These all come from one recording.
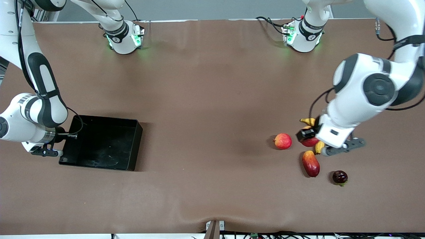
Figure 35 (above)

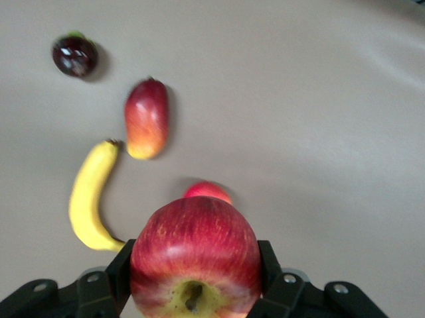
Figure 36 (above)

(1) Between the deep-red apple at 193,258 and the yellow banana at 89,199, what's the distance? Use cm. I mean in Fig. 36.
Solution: 35 cm.
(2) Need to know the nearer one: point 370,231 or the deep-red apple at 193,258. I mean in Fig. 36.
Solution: The deep-red apple at 193,258.
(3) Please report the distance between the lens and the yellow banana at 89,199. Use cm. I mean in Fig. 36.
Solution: 41 cm.
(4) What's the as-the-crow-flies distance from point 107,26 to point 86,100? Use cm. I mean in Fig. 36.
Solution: 12 cm.
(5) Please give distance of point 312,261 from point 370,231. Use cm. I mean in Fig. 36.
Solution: 12 cm.
